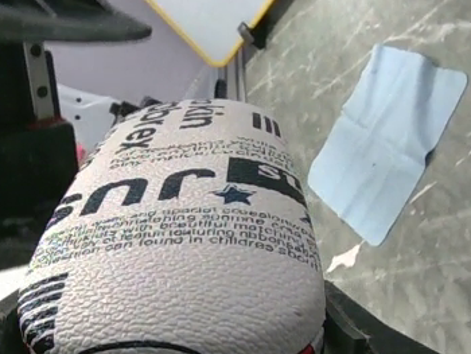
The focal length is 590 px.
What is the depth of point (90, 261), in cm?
11.1
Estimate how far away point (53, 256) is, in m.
0.117
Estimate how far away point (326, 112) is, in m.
0.539
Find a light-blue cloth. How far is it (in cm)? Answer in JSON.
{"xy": [369, 164], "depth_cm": 44.5}
